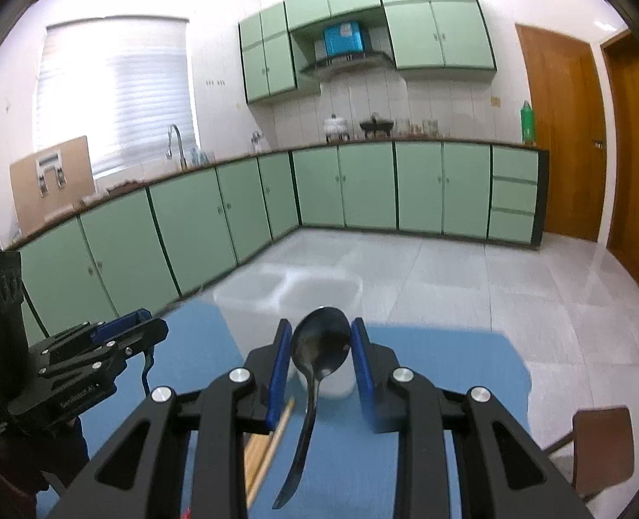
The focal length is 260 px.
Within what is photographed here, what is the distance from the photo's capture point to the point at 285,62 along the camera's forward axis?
185.7 centimetres

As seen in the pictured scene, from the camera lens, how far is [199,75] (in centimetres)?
170.8

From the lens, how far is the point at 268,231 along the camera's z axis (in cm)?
205.2

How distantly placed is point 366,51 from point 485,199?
144.0 cm

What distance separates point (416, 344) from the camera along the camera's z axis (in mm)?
314

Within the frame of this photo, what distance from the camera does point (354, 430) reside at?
218 mm

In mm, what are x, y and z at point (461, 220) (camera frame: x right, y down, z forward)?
(1043, -289, 1704)

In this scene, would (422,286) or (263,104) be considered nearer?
(422,286)

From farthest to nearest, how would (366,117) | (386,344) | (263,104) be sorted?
1. (263,104)
2. (366,117)
3. (386,344)

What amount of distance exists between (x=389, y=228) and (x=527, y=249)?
1155 mm

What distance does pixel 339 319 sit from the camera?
0.408ft

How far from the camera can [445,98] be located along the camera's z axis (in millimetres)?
1742

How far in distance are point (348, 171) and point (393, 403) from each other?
207.7cm

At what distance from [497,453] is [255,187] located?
1.997 meters

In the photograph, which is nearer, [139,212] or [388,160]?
[139,212]

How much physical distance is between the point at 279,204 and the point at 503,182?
176.7 centimetres

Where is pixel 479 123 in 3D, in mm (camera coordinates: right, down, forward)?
(1369, -1174, 1691)

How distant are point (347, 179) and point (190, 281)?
1408mm

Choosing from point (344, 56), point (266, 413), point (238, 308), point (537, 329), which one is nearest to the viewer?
point (266, 413)

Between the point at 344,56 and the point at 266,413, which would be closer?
the point at 266,413

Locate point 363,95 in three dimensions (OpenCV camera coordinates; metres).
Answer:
(0.414, -1.551, 2.087)

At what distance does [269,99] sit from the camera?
2.221 meters

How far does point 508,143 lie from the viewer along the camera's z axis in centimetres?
127.8
